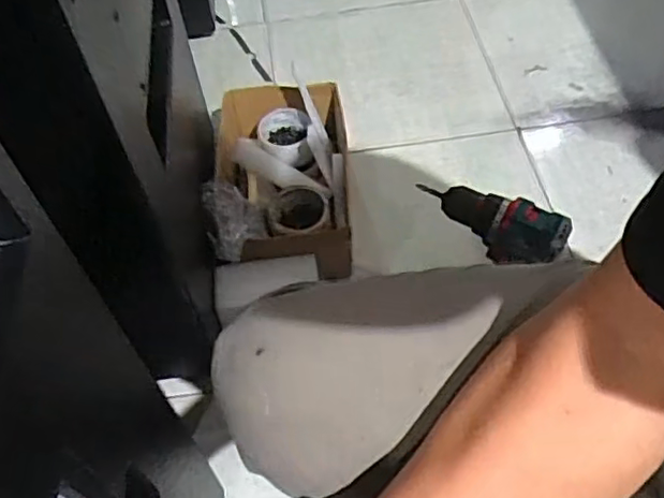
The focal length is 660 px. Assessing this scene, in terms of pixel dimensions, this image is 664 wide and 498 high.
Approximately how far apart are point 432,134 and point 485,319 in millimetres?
823

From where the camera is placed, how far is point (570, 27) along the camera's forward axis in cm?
134.0

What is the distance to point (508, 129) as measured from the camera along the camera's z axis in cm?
114.7

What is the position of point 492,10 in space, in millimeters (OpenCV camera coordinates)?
(327, -485, 1349)

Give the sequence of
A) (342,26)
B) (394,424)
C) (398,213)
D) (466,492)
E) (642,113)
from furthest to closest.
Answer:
(342,26) > (642,113) > (398,213) > (394,424) > (466,492)

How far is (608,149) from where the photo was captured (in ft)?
3.652

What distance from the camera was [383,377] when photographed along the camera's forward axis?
359mm

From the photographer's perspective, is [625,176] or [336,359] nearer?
[336,359]

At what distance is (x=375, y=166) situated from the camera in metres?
1.098

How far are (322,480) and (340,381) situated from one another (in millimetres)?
57

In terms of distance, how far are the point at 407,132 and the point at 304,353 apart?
2.770 feet

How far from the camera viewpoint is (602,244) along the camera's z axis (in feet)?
3.353

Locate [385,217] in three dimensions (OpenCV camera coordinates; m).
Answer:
(0.082, -0.048, 1.011)

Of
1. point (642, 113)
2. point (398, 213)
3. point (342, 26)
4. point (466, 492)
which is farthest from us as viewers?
point (342, 26)

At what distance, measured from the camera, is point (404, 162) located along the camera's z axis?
111.7cm

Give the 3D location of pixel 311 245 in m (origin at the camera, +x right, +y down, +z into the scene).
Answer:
(-0.028, -0.005, 0.909)

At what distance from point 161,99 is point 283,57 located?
515mm

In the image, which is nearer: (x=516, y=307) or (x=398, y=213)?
(x=516, y=307)

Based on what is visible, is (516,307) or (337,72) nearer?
(516,307)

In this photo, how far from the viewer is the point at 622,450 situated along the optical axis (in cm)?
30.4

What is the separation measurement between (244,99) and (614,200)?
61.3 cm

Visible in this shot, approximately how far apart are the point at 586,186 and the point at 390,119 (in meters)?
0.345

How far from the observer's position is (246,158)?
3.231 feet
